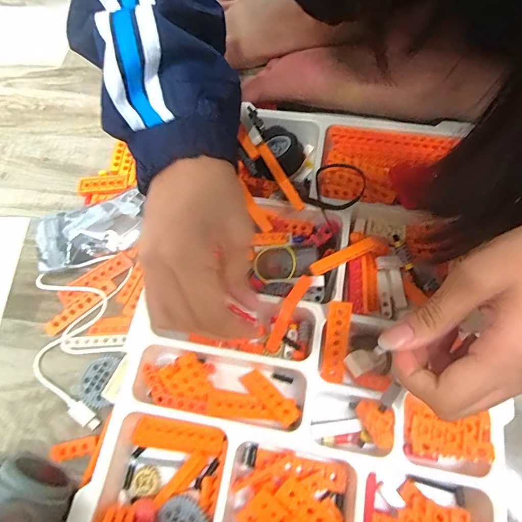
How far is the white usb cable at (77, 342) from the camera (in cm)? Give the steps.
Edges: (112, 255), (91, 431)
Actual span ≈ 14.3 cm
Span in the image = √((112 − 91)² + (431 − 255)²) = 177 px
Focal length ≈ 390 px
Distance = focal length × actual span / span in the image = 390 × 14.3 / 177 = 31.5 cm
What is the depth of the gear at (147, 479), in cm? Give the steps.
Edges: (145, 465), (145, 496)
Actual span ≈ 2.3 cm
Span in the image = 496 − 465 = 31 px
Distance = focal length × actual span / span in the image = 390 × 2.3 / 31 = 28.9 cm
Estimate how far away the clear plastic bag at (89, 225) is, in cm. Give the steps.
Edges: (37, 250), (142, 215)
Actual span ≈ 10.2 cm
Span in the image = √((142 − 37)² + (250 − 215)²) = 111 px
Distance = focal length × actual span / span in the image = 390 × 10.2 / 111 = 35.8 cm
